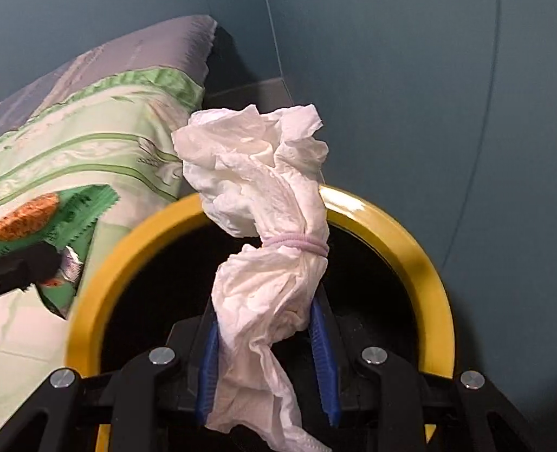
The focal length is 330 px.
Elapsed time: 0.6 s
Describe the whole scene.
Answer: A gripper holds a crumpled white tissue-like item with a pale purple band around it, above a round dark container with a yellow rim. To the left is a bed-like surface with a green and white patterned cover and a greyish-purple pillow, and a shiny green and orange packet is at the left edge. A blue-grey wall fills the background.
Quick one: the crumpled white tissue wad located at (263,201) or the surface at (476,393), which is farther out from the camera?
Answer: the crumpled white tissue wad located at (263,201)
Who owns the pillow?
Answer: The photo can't show who owns the pillow.
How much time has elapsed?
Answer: 0.6 seconds
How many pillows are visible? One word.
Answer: One
